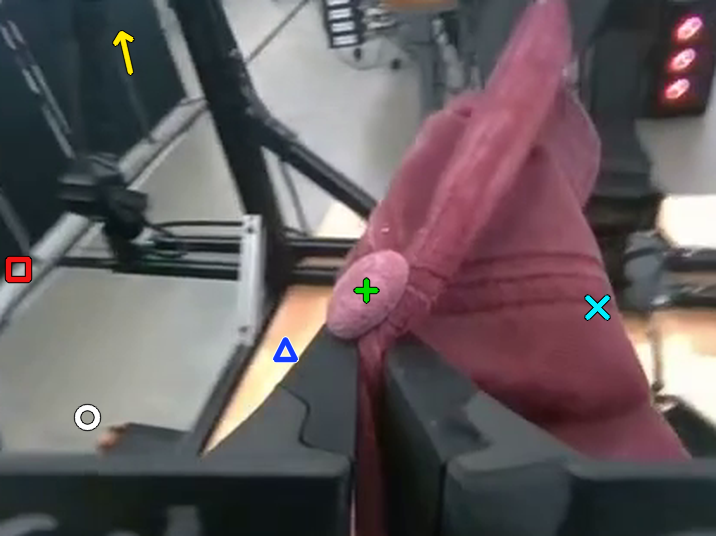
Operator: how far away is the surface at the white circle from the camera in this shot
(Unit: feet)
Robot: 5.8
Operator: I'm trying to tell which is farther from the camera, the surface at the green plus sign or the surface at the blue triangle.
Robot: surface at the blue triangle
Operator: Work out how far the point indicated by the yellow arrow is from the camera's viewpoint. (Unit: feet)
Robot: 10.1
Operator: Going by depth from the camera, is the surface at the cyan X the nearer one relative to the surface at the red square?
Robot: Yes
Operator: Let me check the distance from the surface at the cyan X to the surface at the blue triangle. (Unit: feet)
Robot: 1.8
